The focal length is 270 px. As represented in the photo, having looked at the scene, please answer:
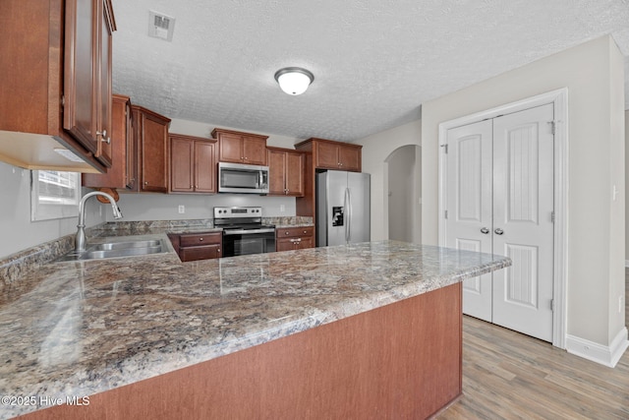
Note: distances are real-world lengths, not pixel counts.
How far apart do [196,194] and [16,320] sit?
3.48m

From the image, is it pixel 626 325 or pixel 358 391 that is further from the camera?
pixel 626 325

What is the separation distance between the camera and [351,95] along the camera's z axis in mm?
3045

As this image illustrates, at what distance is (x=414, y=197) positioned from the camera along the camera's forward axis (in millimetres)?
5297

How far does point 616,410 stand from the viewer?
152 centimetres

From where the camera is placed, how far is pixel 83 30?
0.85 metres

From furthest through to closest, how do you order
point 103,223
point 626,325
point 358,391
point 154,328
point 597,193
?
1. point 103,223
2. point 626,325
3. point 597,193
4. point 358,391
5. point 154,328

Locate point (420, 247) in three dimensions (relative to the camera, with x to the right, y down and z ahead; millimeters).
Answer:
(613, 217, 1581)

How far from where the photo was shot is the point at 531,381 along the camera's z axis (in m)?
1.79

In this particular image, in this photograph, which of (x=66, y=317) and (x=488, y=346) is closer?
(x=66, y=317)

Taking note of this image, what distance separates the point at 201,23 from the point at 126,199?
2.67 meters

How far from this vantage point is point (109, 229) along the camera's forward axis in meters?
3.39

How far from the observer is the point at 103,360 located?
437 millimetres

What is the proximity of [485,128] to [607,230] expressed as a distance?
1.26 meters

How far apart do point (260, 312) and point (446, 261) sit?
88cm

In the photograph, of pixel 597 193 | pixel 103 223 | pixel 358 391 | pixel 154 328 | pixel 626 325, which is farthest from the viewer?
pixel 103 223

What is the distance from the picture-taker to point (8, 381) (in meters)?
0.38

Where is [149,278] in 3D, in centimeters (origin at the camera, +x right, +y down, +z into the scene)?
(-58, 24, 95)

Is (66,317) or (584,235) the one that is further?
(584,235)

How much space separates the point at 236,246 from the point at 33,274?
2.62 meters

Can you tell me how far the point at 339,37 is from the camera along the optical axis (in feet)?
6.57

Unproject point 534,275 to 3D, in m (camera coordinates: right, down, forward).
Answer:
(1.88, 0.56, 2.33)

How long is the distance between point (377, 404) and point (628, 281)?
4.84 metres
